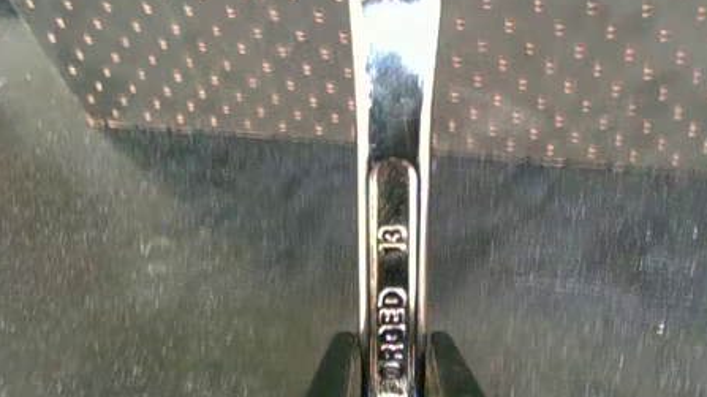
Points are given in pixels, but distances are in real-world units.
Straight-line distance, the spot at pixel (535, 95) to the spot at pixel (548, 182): 0.062 m.
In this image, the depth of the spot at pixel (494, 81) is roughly 0.294 m.
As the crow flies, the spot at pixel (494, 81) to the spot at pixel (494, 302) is 0.128 m.
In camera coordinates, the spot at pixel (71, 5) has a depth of 0.311 m.
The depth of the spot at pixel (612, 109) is 0.293 m.
